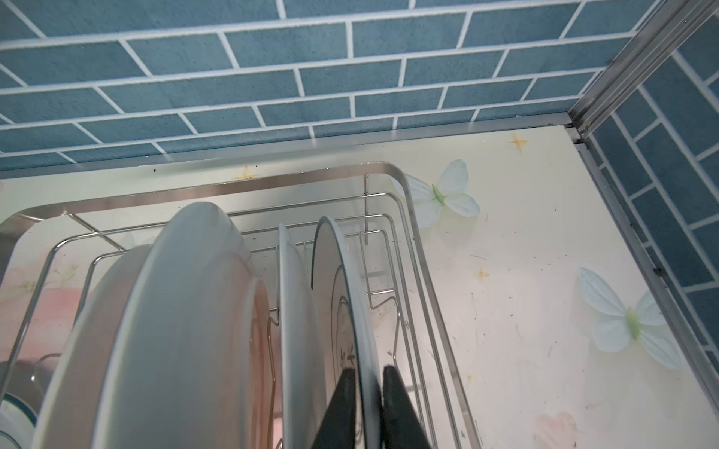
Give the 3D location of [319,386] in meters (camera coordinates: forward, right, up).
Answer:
(0.108, -0.020, -0.061)

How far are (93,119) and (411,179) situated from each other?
0.402 meters

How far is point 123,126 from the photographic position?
32.3 centimetres

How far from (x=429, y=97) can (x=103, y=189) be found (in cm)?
44.7

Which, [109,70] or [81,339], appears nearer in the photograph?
[81,339]

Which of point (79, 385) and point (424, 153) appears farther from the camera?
point (424, 153)

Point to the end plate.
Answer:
[330,280]

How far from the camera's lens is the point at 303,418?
87mm

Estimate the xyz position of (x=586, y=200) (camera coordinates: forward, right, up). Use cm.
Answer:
(32.5, 28.3, 4.3)

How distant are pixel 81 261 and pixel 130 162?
0.142 meters

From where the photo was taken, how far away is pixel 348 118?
361 mm

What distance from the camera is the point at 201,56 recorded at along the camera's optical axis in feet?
0.869

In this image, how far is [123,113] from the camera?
0.308 m

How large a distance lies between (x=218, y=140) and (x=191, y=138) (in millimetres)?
34

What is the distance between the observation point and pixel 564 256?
297 millimetres

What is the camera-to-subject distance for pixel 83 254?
0.296 metres

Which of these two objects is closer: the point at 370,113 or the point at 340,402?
the point at 340,402

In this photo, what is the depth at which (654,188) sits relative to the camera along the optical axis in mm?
335
